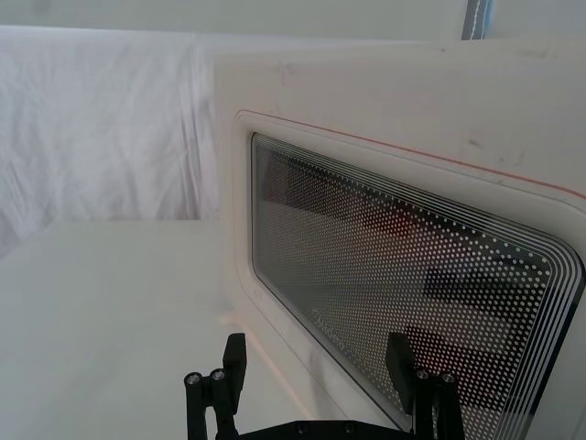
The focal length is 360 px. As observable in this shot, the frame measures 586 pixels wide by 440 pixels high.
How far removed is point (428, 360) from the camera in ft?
0.58

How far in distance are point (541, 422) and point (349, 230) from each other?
0.12 metres

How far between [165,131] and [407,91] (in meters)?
0.57

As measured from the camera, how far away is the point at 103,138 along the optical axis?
62.8 centimetres

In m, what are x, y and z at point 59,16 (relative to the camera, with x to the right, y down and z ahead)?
(-0.489, -0.424, 0.747)

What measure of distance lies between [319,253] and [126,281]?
0.31 meters

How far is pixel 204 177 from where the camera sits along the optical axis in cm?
67.5

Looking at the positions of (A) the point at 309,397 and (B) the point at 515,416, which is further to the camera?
(A) the point at 309,397

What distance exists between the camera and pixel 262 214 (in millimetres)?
291

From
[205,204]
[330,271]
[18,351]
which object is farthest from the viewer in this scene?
[205,204]

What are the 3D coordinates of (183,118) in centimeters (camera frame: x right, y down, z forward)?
(-19.5, -17.9, 63.1)

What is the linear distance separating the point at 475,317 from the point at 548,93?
0.09 metres

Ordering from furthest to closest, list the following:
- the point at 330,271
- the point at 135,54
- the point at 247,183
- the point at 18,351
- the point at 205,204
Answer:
the point at 205,204 → the point at 135,54 → the point at 18,351 → the point at 247,183 → the point at 330,271

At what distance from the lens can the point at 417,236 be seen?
17.2cm

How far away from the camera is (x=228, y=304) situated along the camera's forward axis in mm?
402

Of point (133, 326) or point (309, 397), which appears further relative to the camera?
point (133, 326)

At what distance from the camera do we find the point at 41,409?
0.917 ft

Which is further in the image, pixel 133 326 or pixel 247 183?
pixel 133 326

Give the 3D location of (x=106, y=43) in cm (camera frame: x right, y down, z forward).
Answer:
(-30.5, -28.7, 58.0)

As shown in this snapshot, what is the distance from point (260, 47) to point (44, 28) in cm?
34.3

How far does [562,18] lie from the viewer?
2.811ft

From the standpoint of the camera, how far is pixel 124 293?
1.377 ft

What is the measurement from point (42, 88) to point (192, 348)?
20.77 inches
